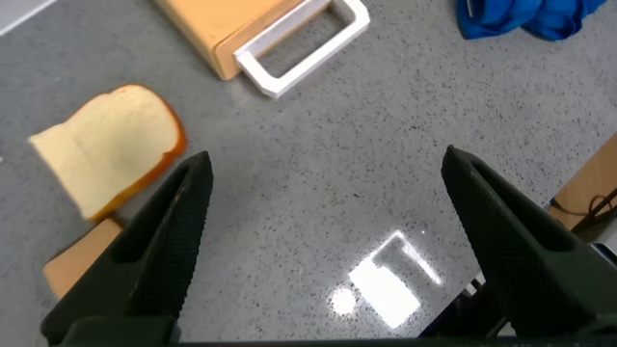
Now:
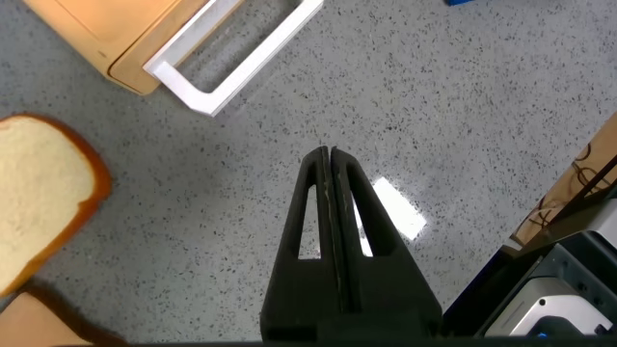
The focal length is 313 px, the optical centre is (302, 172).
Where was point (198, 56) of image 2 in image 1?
[268, 58]
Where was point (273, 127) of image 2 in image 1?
[319, 116]
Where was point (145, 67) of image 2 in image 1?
[235, 53]
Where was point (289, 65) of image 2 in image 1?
[337, 71]
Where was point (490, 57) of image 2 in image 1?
[500, 81]
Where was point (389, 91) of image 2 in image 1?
[415, 98]
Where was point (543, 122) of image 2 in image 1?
[547, 137]
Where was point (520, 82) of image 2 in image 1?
[525, 103]
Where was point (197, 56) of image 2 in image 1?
[267, 58]
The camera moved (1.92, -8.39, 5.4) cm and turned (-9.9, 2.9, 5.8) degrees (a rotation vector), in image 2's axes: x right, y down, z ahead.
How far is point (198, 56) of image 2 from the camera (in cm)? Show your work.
Same point in image 1: (268, 58)
Lens distortion: small
With the camera's turn undone = (268, 58) rotated by (9.9, -2.9, -5.8) degrees = (233, -4)
Parallax in y = -4 - 56 = -60 px
Pixels from centre = -4 - 172 = -176 px
Depth = (focal length * move down - pixels from centre * move ahead) / parallax = (313 * (-8.39) - (-176) * 5.4) / (-60) = (-2626.07 - (-950.4)) / (-60) = -1675.67 / (-60) = 27.9 cm
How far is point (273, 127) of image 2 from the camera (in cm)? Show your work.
Same point in image 1: (319, 116)
Lens distortion: small
With the camera's turn undone = (319, 116) rotated by (9.9, -2.9, -5.8) degrees = (295, 57)
Parallax in y = 57 - 127 = -70 px
Pixels from centre = 57 - 172 = -115 px
Depth = (focal length * move down - pixels from centre * move ahead) / parallax = (313 * (-8.39) - (-115) * 5.4) / (-70) = (-2626.07 - (-621)) / (-70) = -2005.07 / (-70) = 28.6 cm
